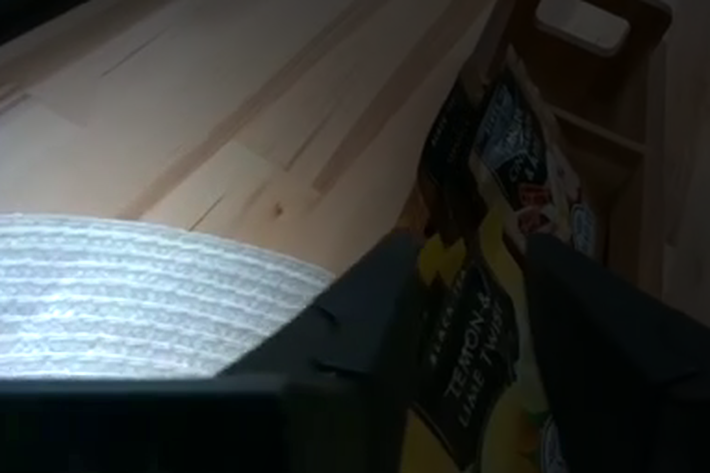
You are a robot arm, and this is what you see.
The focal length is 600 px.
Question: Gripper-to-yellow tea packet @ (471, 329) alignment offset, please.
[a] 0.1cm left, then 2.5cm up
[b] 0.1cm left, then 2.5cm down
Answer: [b] 0.1cm left, then 2.5cm down

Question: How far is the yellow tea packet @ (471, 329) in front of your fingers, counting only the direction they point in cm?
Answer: 1.4cm

